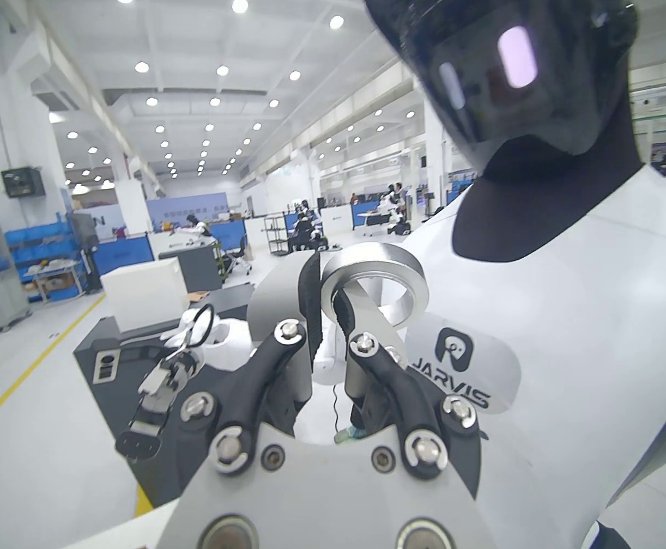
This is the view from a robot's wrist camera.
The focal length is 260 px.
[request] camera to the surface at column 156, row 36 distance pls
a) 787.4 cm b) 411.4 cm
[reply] b
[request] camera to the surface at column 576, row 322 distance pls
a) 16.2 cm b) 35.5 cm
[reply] a
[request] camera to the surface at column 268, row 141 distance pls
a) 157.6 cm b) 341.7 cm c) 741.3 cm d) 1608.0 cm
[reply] c
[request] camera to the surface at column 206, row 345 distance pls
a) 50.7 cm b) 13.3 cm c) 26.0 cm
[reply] a
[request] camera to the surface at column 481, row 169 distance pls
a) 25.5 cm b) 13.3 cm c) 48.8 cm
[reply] a
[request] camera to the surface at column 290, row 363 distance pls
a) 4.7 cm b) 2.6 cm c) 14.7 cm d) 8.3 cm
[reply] d
